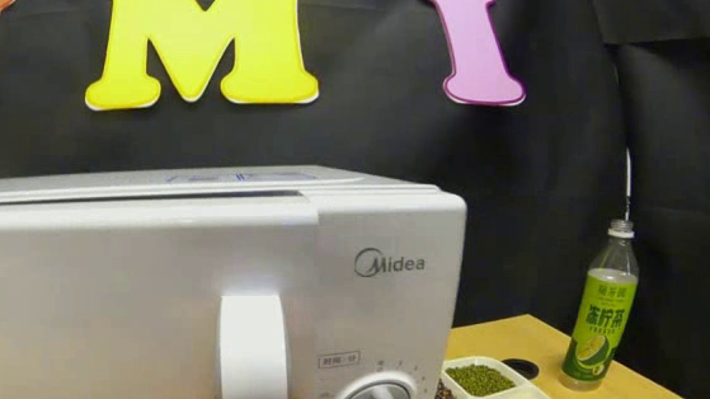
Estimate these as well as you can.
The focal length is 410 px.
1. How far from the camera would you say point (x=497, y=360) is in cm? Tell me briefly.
Maybe 41.5 centimeters.
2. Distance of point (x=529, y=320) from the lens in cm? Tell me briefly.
Maybe 56.3 centimeters.
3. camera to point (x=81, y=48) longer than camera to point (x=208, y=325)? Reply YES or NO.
YES.
